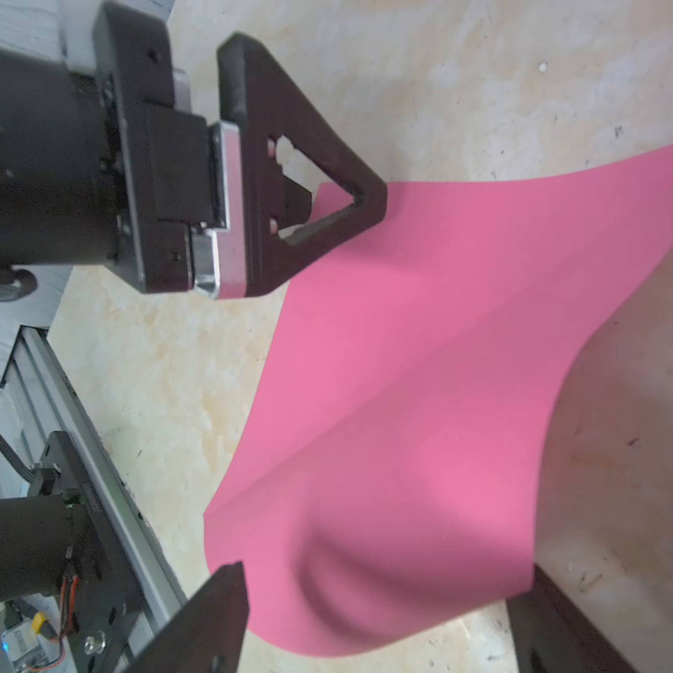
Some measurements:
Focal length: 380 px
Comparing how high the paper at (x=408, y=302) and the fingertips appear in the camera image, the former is higher.
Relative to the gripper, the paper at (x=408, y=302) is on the right.
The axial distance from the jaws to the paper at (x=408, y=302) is 0.097 m.
